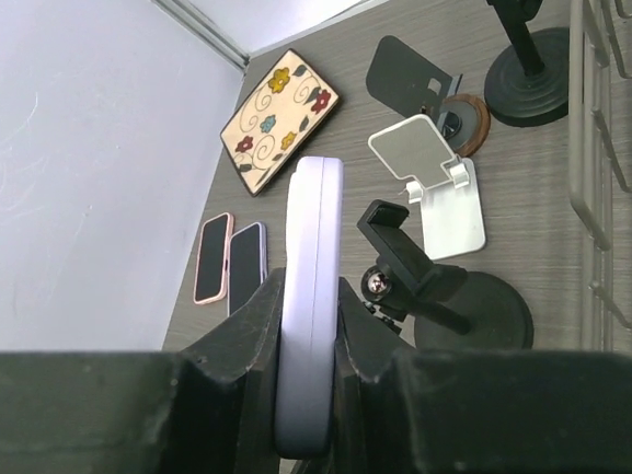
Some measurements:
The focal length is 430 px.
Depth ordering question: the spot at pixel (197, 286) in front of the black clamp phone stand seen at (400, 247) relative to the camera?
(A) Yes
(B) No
B
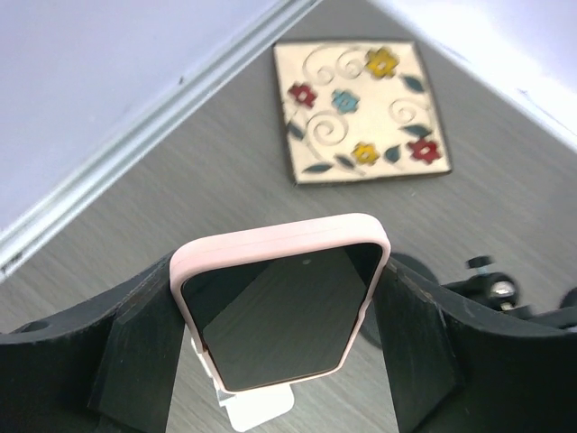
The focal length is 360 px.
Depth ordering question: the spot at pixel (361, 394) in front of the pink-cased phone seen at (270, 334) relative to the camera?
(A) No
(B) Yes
A
